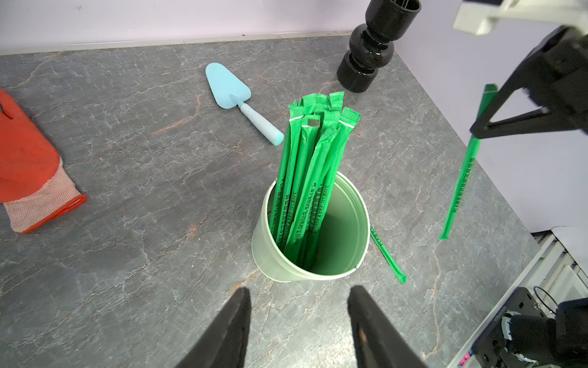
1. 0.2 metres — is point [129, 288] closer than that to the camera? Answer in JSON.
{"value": false}
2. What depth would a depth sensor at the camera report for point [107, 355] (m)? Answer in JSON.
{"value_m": 0.230}
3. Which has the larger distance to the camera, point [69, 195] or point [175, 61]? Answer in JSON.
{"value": "point [175, 61]"}
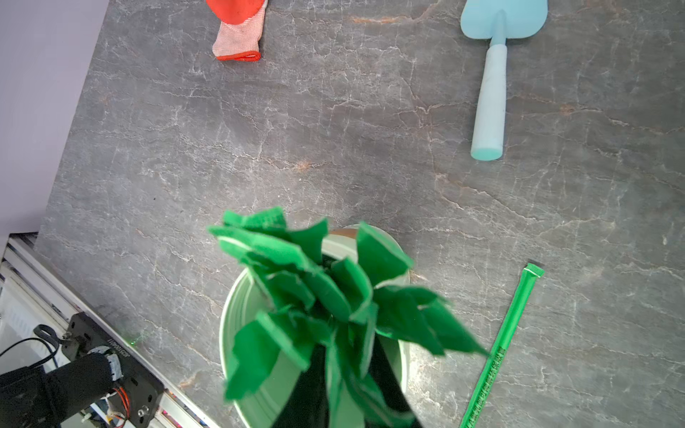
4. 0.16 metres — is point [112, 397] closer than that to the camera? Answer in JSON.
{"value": false}
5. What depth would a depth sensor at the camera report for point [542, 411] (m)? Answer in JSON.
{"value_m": 0.227}
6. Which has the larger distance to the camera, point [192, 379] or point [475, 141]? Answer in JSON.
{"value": "point [192, 379]"}
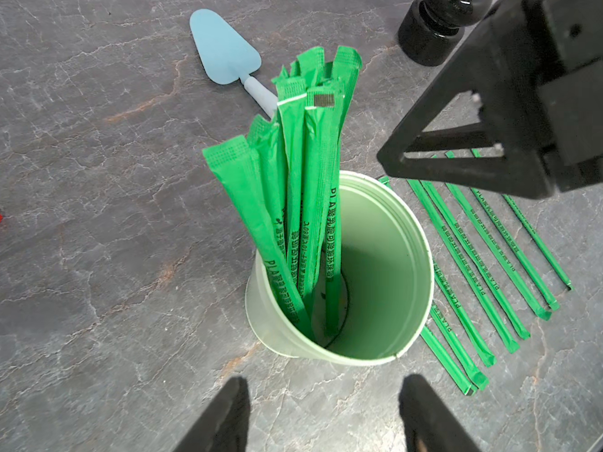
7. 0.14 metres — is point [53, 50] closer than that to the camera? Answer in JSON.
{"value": false}
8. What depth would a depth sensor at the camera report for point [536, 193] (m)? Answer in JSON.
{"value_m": 0.116}
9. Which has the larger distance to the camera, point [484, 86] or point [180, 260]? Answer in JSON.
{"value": "point [180, 260]"}
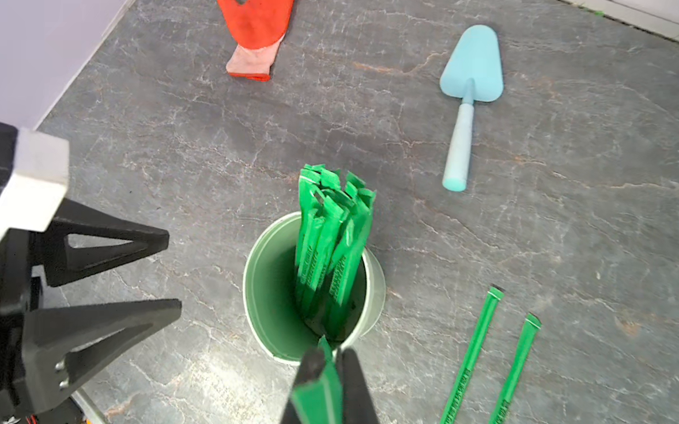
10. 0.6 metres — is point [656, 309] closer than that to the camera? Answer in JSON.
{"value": true}
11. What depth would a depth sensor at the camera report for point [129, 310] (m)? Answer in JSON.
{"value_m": 0.221}
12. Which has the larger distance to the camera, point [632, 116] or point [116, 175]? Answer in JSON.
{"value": "point [116, 175]"}
